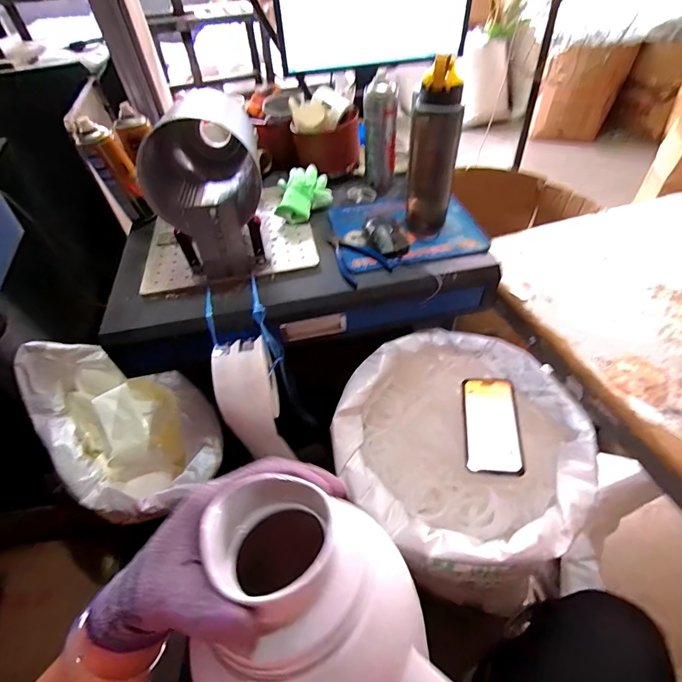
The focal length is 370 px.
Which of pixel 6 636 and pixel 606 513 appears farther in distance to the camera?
pixel 6 636

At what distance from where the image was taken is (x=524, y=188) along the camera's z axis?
4.585 feet

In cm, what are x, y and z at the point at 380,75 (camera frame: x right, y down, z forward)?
(7.1, -47.0, 66.4)

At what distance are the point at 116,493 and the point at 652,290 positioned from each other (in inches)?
41.18

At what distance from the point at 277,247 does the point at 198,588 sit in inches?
22.13

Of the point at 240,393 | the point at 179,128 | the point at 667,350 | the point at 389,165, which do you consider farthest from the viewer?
the point at 389,165

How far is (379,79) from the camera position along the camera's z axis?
668 mm

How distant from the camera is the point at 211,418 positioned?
0.762 metres

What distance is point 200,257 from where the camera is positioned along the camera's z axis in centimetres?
59.7

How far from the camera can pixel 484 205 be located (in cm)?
149.1

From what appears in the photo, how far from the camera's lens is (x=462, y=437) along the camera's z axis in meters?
0.603

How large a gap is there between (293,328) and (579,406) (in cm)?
45.3

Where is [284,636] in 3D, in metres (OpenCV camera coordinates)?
(-0.028, 0.150, 0.190)

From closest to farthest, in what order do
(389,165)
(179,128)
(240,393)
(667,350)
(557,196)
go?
(240,393) → (667,350) → (179,128) → (389,165) → (557,196)

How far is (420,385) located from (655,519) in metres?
0.474

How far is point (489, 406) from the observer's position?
0.624 meters

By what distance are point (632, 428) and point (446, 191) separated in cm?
44.6

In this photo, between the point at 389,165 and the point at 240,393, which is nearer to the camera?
the point at 240,393

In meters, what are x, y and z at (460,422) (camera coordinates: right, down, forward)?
(0.195, 0.133, 0.614)

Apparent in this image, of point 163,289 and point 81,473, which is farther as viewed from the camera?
point 81,473

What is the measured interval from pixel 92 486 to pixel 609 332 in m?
0.945

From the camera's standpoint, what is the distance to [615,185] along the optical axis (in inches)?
82.57

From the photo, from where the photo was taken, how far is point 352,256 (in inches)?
25.35
